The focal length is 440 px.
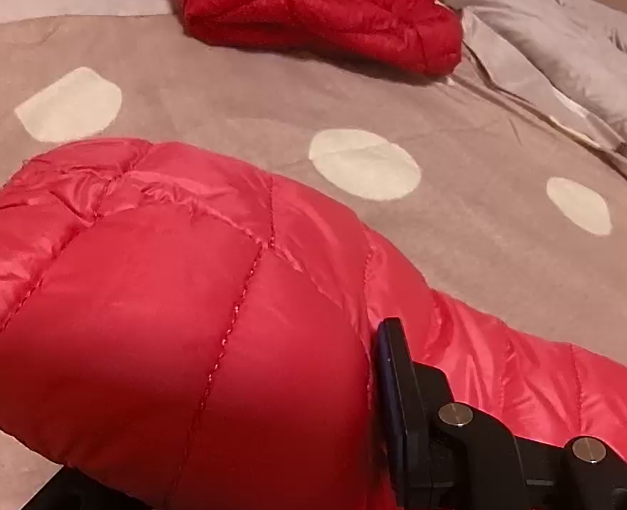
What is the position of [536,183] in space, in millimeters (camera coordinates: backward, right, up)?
(-296, 166, 52)

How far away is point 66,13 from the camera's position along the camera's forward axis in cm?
28.2

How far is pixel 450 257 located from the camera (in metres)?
0.220

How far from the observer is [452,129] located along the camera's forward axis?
0.309m

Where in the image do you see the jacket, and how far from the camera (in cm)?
[155,337], 6.9 cm

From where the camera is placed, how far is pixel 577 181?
0.320 meters

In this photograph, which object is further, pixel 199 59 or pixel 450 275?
pixel 199 59

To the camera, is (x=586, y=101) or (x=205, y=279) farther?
(x=586, y=101)

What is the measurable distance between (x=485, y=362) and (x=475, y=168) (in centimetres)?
17.6

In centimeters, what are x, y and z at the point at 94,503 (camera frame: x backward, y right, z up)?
(-5.8, -3.7, -4.2)

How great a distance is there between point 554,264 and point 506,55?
0.347 metres

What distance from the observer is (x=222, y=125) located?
24.1 cm

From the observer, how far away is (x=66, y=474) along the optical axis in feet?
0.208

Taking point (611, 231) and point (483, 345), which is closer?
point (483, 345)

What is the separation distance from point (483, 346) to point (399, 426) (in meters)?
0.083

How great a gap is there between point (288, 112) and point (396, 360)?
207 millimetres

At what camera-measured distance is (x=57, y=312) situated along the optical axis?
67 mm

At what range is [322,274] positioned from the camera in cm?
11.0

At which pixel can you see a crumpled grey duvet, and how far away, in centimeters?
(603, 74), 44.1 centimeters
